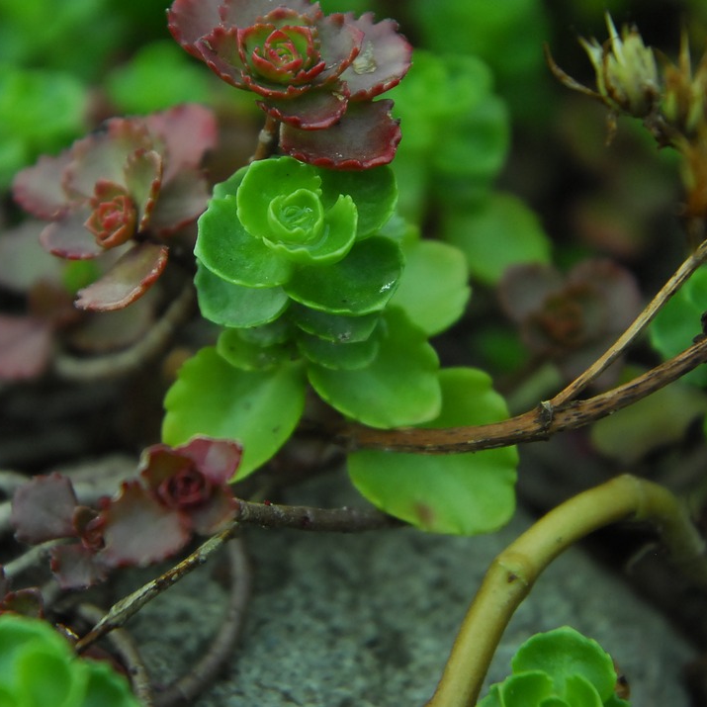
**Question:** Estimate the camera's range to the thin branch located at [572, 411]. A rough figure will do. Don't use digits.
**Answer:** nineteen centimetres

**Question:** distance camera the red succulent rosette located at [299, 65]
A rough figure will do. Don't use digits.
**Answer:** nineteen centimetres

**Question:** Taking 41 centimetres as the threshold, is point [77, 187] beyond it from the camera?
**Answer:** no

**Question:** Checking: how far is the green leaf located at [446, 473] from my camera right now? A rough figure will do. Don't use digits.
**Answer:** twenty centimetres

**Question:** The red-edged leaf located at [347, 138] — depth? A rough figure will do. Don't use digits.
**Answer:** nineteen centimetres

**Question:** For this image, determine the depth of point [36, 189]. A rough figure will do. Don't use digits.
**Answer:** twenty-one centimetres

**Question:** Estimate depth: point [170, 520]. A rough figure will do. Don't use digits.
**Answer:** nineteen centimetres

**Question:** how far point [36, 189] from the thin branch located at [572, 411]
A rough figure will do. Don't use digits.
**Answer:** eight centimetres

